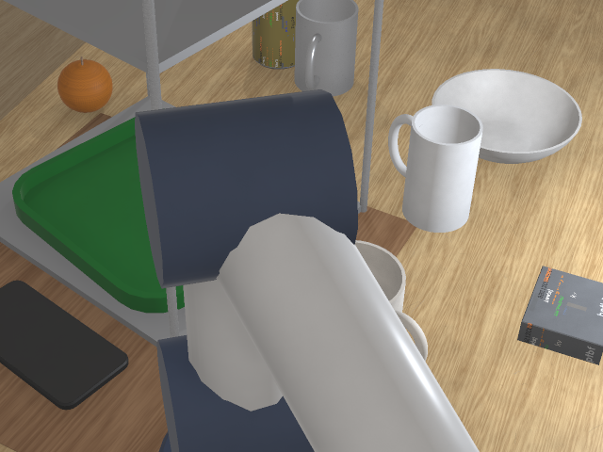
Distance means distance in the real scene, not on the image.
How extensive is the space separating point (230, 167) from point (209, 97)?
0.674 m

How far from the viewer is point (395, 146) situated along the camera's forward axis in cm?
111.5

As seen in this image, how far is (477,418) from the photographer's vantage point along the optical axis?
908 millimetres

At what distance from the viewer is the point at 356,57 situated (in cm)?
134.5

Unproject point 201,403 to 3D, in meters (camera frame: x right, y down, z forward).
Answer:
(-0.068, 0.121, 0.724)

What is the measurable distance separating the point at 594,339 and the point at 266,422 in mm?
358

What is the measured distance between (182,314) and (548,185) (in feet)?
1.423

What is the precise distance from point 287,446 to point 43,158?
0.543 meters

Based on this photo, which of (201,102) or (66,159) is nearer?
(66,159)

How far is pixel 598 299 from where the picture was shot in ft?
3.231

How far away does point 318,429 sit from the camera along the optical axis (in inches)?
24.02

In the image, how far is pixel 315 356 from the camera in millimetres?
604

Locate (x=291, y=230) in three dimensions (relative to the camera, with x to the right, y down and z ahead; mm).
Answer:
(-6, 2, 618)

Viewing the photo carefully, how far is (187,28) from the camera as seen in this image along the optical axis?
79.2cm

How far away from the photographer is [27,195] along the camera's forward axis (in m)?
1.104

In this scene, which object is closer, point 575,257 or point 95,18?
point 95,18

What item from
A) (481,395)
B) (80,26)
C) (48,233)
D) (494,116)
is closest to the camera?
(80,26)
